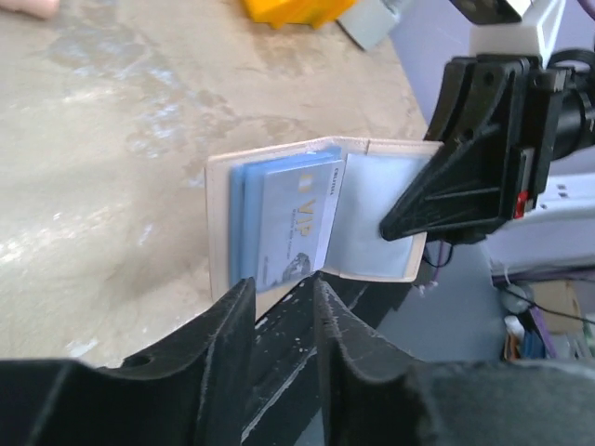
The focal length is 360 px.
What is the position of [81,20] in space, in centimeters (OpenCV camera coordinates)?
(-17.7, -16.4, 28.6)

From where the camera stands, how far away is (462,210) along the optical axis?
0.25 m

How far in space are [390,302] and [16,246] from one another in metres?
0.41

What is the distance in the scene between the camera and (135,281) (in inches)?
10.69

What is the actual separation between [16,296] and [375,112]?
0.53 meters

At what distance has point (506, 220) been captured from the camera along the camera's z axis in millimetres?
239

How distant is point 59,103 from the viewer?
0.859 ft

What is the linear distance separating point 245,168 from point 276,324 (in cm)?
20.8

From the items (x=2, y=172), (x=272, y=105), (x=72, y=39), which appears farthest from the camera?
(x=272, y=105)

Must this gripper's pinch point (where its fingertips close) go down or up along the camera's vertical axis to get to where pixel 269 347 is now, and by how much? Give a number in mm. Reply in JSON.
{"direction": "down", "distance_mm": 89}

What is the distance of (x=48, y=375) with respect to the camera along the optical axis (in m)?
0.03

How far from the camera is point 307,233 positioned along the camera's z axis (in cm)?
23.0

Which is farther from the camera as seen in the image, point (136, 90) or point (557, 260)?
point (557, 260)

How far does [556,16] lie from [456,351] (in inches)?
20.52

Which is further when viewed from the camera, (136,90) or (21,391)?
(136,90)

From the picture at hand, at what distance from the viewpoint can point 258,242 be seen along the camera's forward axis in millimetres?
209

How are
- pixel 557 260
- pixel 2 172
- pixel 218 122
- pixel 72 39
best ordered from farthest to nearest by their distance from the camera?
pixel 557 260 → pixel 218 122 → pixel 72 39 → pixel 2 172

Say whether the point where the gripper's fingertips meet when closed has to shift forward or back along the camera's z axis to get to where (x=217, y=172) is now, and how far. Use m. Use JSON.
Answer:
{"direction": "forward", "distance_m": 0.038}

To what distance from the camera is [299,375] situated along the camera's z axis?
35.3 cm

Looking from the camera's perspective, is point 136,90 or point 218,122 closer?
point 136,90

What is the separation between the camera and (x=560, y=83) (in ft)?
0.63

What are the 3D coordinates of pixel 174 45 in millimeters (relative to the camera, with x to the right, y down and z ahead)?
(-123, -172, 343)

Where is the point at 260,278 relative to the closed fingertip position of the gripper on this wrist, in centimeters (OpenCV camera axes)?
(-1.8, 0.8, 7.5)

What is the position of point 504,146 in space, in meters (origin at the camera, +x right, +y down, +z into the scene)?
(0.122, -0.048, 0.218)

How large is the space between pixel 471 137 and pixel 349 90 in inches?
14.36

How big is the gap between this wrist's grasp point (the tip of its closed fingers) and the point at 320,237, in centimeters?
9.6

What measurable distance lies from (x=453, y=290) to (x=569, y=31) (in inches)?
18.02
